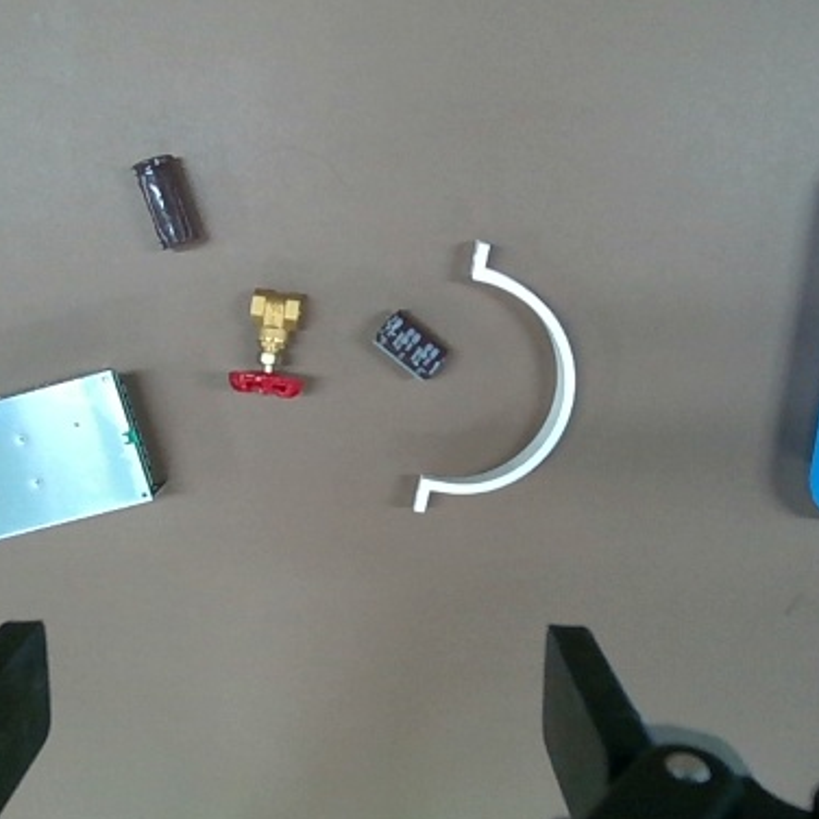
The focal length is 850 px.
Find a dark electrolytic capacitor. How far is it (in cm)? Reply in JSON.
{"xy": [160, 175], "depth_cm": 57.8}
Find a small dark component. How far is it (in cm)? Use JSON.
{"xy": [401, 338], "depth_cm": 58.9}
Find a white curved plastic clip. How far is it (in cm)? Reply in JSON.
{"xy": [563, 408], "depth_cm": 59.2}
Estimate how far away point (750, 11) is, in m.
0.566
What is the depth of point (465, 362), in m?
0.613
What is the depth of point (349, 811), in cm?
67.9
